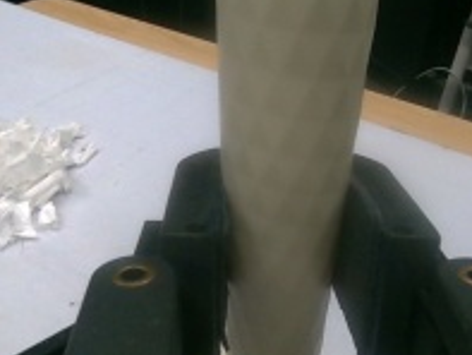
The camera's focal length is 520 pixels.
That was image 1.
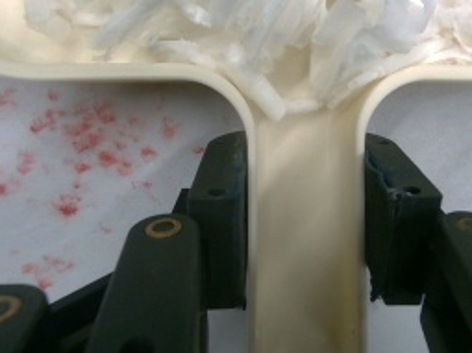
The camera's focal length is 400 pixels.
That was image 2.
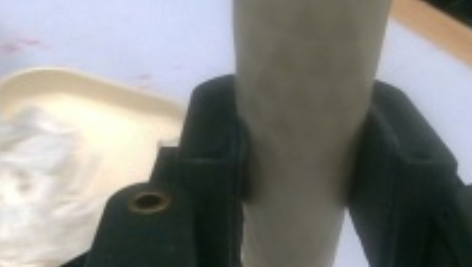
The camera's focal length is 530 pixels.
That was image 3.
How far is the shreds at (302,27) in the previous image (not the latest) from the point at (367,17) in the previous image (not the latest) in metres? 0.014
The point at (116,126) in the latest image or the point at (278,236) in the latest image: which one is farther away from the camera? point at (116,126) in the latest image
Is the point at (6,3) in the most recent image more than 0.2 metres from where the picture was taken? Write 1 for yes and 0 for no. 1
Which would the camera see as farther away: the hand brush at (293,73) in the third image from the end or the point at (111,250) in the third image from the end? point at (111,250) in the third image from the end
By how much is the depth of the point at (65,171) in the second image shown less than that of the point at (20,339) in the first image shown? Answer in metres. 0.158
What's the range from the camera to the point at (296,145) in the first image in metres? 0.078
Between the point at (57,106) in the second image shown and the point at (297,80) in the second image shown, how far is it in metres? 0.061
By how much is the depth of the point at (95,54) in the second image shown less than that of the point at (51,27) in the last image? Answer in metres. 0.270
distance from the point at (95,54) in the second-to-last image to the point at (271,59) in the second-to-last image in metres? 0.039
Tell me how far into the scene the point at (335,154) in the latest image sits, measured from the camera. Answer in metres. 0.089
